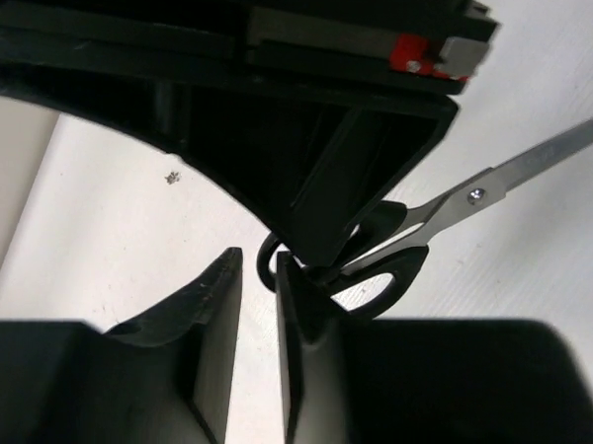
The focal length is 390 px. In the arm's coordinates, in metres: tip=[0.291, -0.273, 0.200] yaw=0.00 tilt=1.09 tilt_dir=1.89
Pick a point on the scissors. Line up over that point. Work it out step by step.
Scissors: at (474, 195)
Spot straight below the gripper: (383, 260)
Gap right in the image ≈ 0.075 m
Gap up in the image ≈ 0.022 m
Image right, in the arm's axes = (cos(yaw), sin(yaw)) = (cos(0.00), sin(0.00)) = (1.000, 0.000)
Image up, in the arm's axes = (-sin(yaw), cos(yaw)) = (0.000, 1.000)
Move = gap right × image right + gap up × image up = 0.075 × (1.000, 0.000) + 0.022 × (0.000, 1.000) = (0.075, 0.022) m
Target = tip + move = (0.291, -0.273) + (0.075, 0.022) = (0.366, -0.251) m
Length of the move = √(0.075² + 0.022²) = 0.078 m
Lined up to begin with (within 0.02 m)? 0.078 ≥ 0.02, so no
